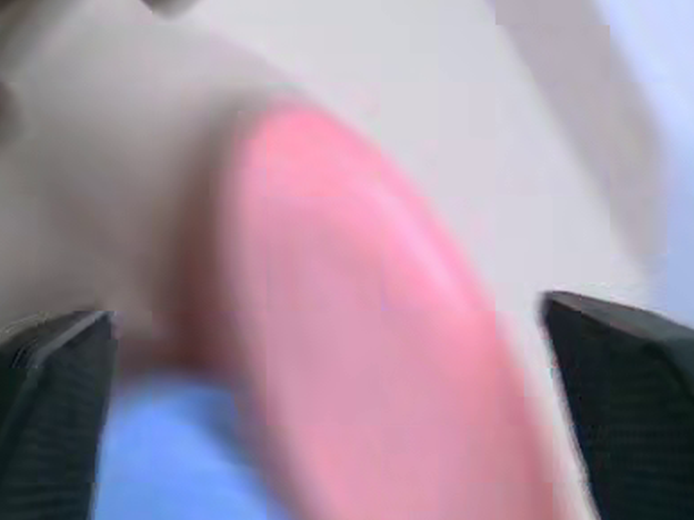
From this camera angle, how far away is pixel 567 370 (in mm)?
101

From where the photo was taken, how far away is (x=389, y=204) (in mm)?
291

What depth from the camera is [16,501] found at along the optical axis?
62 mm

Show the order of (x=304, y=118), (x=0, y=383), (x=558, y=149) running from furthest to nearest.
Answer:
(x=558, y=149), (x=304, y=118), (x=0, y=383)

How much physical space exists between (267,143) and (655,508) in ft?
0.54

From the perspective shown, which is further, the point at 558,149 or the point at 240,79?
the point at 558,149

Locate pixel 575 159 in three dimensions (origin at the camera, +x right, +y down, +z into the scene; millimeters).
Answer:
(176, -78, 580)

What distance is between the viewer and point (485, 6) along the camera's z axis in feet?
1.67

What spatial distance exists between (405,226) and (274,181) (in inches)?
3.33

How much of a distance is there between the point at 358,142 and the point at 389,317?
2.85 inches

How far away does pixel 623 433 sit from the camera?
0.280ft

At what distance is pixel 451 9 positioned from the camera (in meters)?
0.46

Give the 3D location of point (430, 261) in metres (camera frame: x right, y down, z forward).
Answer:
(0.035, 0.001, 0.309)

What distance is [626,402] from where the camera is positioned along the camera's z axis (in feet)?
0.28

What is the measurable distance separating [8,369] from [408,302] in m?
0.24

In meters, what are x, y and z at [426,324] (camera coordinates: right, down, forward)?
(0.033, 0.027, 0.307)

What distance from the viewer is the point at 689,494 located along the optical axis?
7.4 centimetres

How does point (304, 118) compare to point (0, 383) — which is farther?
point (304, 118)

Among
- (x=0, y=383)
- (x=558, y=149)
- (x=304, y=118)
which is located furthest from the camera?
(x=558, y=149)

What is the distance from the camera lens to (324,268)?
0.869ft
